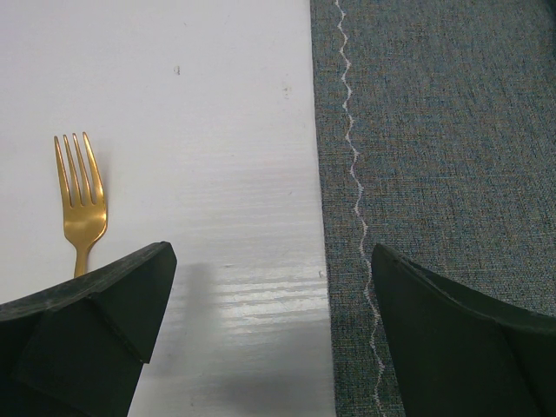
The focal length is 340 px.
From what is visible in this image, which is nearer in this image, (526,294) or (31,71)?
(526,294)

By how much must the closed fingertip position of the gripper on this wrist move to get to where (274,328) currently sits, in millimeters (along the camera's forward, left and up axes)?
(25, -1, -44)

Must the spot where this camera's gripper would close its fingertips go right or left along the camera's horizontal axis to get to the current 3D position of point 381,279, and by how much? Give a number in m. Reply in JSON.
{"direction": "right", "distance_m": 0.045}

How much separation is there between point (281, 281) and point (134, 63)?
18.4 cm

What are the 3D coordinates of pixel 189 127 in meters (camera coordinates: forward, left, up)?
(0.218, 0.059, 0.054)

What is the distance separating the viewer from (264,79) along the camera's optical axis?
22.8 cm

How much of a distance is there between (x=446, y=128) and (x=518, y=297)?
4.10 inches

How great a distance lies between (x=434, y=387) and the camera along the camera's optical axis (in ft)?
0.290

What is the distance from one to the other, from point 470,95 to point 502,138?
0.035m

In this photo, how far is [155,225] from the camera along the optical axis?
196 mm

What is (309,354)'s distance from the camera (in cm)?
17.0

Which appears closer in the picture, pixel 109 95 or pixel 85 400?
pixel 85 400

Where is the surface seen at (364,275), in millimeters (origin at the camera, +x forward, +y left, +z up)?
(182, -44, -34)

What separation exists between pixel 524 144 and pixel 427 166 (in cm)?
6.1

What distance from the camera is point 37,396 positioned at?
0.072 metres

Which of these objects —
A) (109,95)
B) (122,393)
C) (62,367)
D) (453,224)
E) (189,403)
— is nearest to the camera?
(62,367)

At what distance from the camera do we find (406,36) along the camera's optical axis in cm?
23.4

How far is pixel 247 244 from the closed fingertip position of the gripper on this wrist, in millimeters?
44

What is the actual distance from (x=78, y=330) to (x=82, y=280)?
1.8 centimetres

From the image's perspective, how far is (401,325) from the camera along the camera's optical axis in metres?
0.113

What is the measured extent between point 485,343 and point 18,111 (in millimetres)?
287

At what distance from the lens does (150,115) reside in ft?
0.728

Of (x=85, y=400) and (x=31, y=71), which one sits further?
(x=31, y=71)

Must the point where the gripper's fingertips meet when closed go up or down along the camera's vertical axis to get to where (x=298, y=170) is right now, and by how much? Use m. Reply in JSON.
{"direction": "up", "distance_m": 0.041}

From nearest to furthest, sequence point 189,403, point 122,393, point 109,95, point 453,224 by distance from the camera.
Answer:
point 122,393 → point 189,403 → point 453,224 → point 109,95

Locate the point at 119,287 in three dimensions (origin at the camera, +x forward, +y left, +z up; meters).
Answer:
(0.103, 0.050, -0.023)

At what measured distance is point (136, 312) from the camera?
0.378 feet
